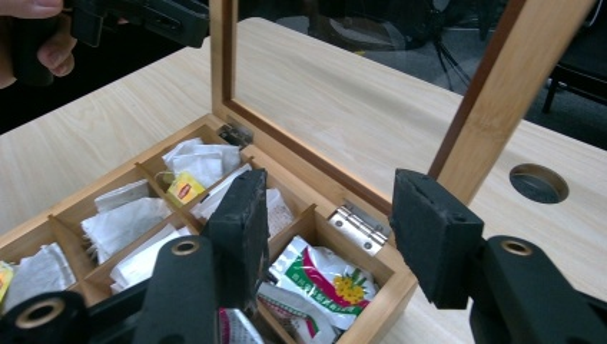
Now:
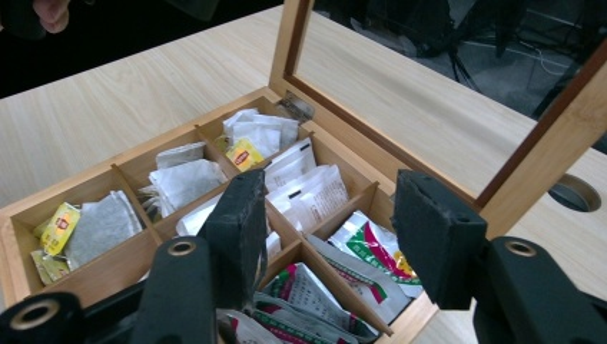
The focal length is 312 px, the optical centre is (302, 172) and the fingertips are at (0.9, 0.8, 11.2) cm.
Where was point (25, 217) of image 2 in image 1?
out of view
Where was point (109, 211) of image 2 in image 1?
[40, 267]
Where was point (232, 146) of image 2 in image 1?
[174, 181]
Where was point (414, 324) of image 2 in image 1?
out of view
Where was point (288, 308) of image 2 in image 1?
out of view
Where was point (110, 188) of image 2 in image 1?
[43, 242]
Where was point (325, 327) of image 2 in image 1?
out of view
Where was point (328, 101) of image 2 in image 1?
[266, 124]
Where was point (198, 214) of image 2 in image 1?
[135, 257]
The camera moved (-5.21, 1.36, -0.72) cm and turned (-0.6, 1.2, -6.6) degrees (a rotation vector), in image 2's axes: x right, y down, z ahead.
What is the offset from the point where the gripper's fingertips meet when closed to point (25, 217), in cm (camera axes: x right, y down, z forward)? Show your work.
In image 1: out of view, so can't triangulate
Estimated depth ≈ 21.0 cm
Right of the camera ≈ -18.9 cm
Down from the camera ≈ 3.0 cm
Offset = (right, down, depth) - fingertips = (-18.9, 3.0, 21.0) - (0.9, 0.8, 11.2) = (-19.8, 2.2, 9.8) cm
Is that point where the fingertips would close? no
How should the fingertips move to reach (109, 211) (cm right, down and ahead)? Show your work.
In image 1: (40, 267)
Lens distortion: small
Corrected for the turn = (40, 267) rotated by (0.6, -1.2, 6.6) degrees = (20, 234)
Parallax in x = 20 - 109 = -89 px
Pixels from centre = 20 - 302 = -282 px
Depth = (focal length * move right - pixels from centre * move ahead) / parallax = (312 * (-5.21) - (-282) * (-0.72)) / (-89) = (-1625.52 - 203.04) / (-89) = -1828.56 / (-89) = 20.5 cm
Right of the camera ≈ -12.8 cm
Down from the camera ≈ 2.6 cm
Offset = (right, down, depth) - fingertips = (-12.8, 2.6, 20.5) - (0.9, 0.8, 11.2) = (-13.7, 1.8, 9.3) cm
Is that point where the fingertips would close? no
